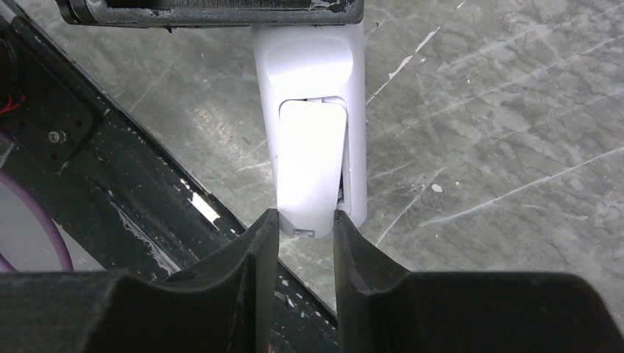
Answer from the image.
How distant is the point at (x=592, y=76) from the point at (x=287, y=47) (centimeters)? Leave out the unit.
22.8
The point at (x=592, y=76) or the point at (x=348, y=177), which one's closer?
point at (x=348, y=177)
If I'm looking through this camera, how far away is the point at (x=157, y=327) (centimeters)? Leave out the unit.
4.1
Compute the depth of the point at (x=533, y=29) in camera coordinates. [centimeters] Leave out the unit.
22.2
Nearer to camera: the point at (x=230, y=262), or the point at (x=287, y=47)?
point at (x=230, y=262)
